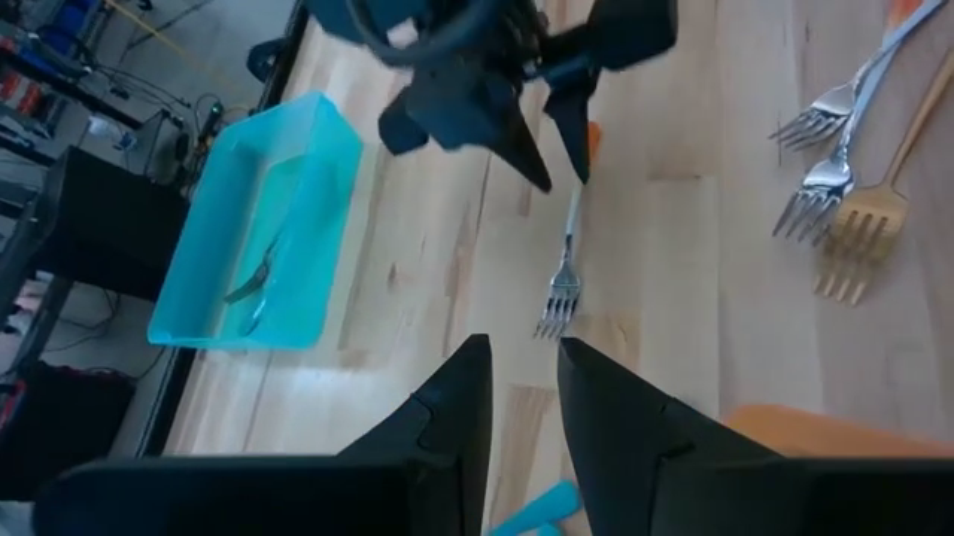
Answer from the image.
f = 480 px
<question>If you counted objects on each side of the photo's vertical midline, which side's count, right or left, would leave out the fork at pixel <869, 221>?</question>
<answer>Left.</answer>
<question>If the camera were rotated 180 degrees about its viewing axis, would the fork at pixel <869, 221> appear to the left of the gripper?</question>
<answer>Yes.</answer>
